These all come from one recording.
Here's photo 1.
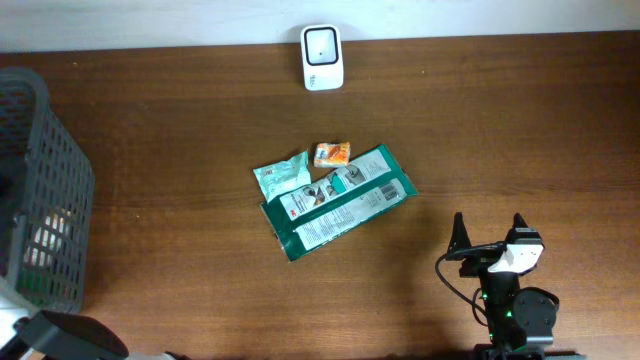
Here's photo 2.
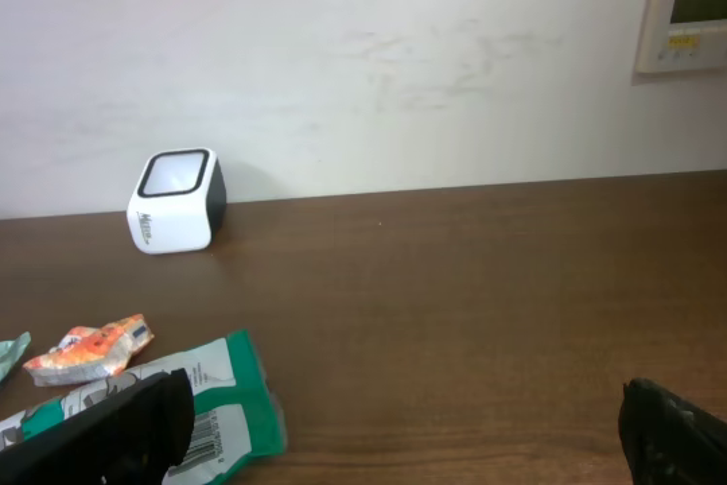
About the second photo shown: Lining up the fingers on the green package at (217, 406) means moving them 119 millimeters to the left and 149 millimeters down.
